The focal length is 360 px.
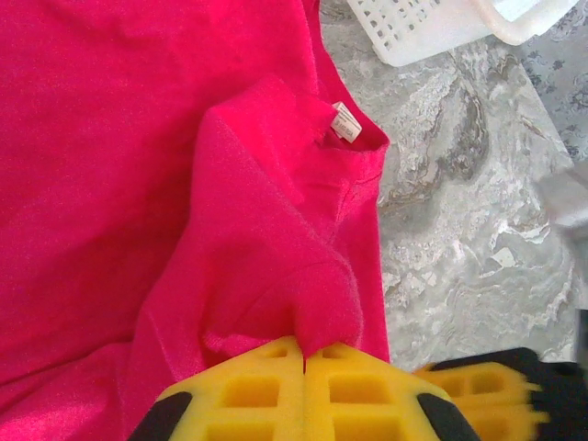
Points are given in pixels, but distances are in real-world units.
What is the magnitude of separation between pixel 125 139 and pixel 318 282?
142 mm

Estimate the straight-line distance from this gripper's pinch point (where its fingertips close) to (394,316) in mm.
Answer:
188

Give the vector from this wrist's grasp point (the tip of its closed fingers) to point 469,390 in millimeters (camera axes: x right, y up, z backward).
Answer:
(59, -24, -32)

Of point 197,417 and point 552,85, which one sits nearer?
point 197,417

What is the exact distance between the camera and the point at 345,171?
0.745 feet

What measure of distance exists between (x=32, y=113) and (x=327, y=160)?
158mm

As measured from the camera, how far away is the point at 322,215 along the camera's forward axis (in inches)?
8.49

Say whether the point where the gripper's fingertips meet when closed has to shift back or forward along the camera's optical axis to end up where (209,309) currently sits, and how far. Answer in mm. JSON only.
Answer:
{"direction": "forward", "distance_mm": 41}

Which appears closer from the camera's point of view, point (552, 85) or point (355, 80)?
point (355, 80)

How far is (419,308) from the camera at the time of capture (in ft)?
0.91

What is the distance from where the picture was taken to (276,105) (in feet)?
0.70

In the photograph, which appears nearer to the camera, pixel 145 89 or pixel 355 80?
pixel 145 89

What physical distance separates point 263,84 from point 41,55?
113 millimetres

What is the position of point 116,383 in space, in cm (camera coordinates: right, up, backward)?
(-7.9, -7.1, -15.5)

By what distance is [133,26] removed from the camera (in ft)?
0.64

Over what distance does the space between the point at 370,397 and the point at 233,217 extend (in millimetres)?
82

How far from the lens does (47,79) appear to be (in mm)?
178

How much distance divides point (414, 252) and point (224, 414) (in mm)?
252

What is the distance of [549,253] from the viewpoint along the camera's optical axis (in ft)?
1.28

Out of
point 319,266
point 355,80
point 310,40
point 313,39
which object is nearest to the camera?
point 319,266

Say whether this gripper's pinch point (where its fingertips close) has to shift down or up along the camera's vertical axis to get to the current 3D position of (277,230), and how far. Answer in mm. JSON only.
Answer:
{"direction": "up", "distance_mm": 32}

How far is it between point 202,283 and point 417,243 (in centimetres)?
20.3

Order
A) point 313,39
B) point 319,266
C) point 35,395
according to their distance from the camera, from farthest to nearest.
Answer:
1. point 313,39
2. point 35,395
3. point 319,266

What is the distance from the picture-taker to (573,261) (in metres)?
0.41

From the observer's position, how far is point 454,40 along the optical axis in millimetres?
256

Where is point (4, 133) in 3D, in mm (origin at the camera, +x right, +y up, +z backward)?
(-137, 41, -166)

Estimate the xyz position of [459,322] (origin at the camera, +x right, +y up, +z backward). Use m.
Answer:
(0.134, -0.084, -0.297)
